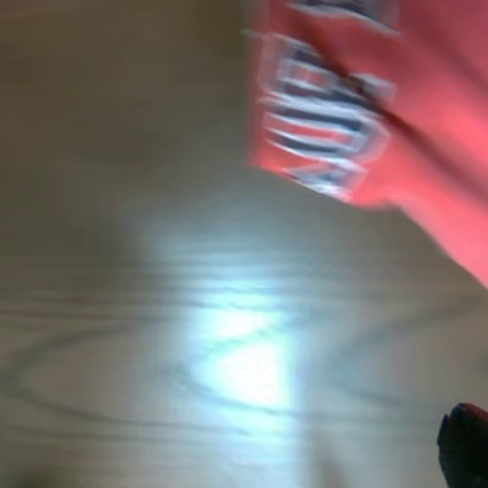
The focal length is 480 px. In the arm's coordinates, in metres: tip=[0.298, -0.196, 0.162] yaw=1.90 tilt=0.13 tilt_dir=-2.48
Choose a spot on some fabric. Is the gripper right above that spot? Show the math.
Fabric: pixel (474, 111)
Going straight down, the gripper lands at: (228, 222)
Gap right in the image ≈ 0.112 m
Gap up in the image ≈ 0.060 m
Image right, in the arm's axes = (cos(yaw), sin(yaw)) = (cos(1.90), sin(1.90)) = (-0.323, 0.946)
Image up, in the arm's axes = (-sin(yaw), cos(yaw)) = (-0.946, -0.323)
Move = gap right * image right + gap up * image up = 0.112 * (-0.323, 0.946) + 0.060 * (-0.946, -0.323) = (-0.093, 0.087) m
Goal = tip + move = (0.298, -0.196) + (-0.093, 0.087) = (0.205, -0.109) m
Length of the move = sqrt((-0.093)^2 + 0.087^2) = 0.127 m
Lined up (within 0.02 m)? 0.127 >= 0.02, so no
